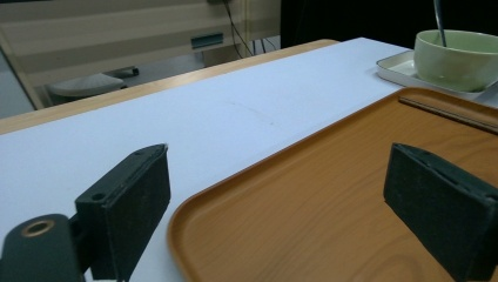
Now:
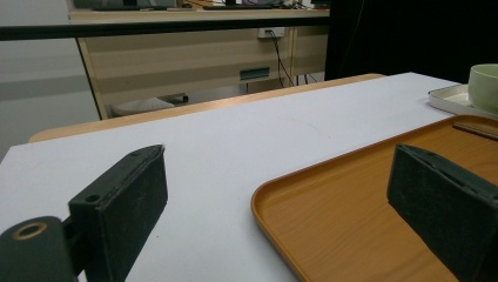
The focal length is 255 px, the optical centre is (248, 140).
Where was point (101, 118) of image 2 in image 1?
[34, 105]
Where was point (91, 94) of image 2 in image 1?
[12, 76]
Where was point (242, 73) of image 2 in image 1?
[194, 41]
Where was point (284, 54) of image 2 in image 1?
[238, 18]
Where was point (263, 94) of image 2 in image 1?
[206, 71]
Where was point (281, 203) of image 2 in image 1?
[209, 222]
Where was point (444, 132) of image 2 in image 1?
[391, 108]
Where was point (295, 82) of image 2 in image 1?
[251, 48]
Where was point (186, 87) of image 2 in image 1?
[132, 60]
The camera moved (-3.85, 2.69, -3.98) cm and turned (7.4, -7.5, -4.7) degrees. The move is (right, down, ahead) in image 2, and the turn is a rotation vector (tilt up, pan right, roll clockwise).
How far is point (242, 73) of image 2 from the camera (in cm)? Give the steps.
In image 1: (194, 41)
Lens distortion: small
With the camera's turn undone = (194, 41) rotated by (-7.4, 7.5, 4.7) degrees = (236, 76)
Parallax in x = 236 - 242 = -6 px, too small to triangulate
Estimated depth ~ 153.7 cm
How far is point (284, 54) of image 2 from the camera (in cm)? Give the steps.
In image 1: (238, 18)
Lens distortion: small
With the camera's turn undone = (238, 18) rotated by (-7.4, 7.5, 4.7) degrees = (279, 57)
Parallax in x = 279 - 284 = -5 px, too small to triangulate
Estimated depth ~ 159.6 cm
